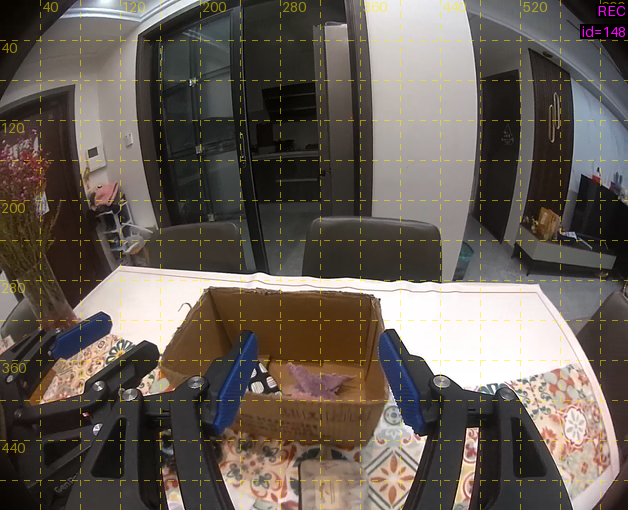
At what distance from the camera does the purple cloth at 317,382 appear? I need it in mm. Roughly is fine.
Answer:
About 293 millimeters.
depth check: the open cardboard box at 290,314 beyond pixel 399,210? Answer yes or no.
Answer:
No.
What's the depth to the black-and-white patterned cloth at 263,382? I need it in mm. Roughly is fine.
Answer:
About 308 millimeters.
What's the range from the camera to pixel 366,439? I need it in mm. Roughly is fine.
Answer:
About 228 millimeters.
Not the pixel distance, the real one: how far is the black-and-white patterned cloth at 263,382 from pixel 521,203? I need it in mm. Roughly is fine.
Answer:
About 2791 millimeters.
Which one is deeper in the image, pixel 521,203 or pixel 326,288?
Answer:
Pixel 521,203.
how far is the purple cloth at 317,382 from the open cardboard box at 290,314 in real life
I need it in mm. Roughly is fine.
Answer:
About 100 millimeters.
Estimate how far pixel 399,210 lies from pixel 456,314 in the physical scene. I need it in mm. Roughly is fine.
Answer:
About 954 millimeters.
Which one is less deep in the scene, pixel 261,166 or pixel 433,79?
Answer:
Pixel 433,79.
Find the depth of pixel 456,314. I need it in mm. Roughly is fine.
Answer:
About 451 millimeters.
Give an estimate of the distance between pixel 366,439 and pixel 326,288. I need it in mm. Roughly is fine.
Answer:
About 367 millimeters.
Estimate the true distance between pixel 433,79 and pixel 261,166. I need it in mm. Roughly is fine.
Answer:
About 2748 millimeters.
